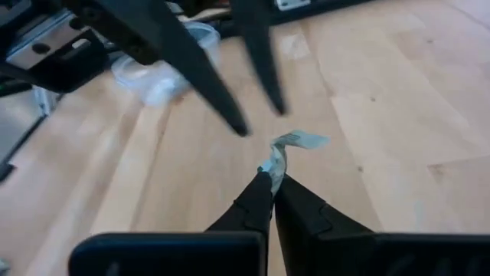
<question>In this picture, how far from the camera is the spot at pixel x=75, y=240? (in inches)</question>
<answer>8.4</answer>
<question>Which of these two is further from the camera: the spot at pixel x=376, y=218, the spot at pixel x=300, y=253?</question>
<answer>spot at pixel x=376, y=218</answer>
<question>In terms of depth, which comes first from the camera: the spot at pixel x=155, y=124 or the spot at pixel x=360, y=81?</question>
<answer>spot at pixel x=360, y=81</answer>
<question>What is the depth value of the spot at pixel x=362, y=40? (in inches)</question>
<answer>12.3</answer>
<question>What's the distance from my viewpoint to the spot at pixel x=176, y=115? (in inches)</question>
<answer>12.0</answer>
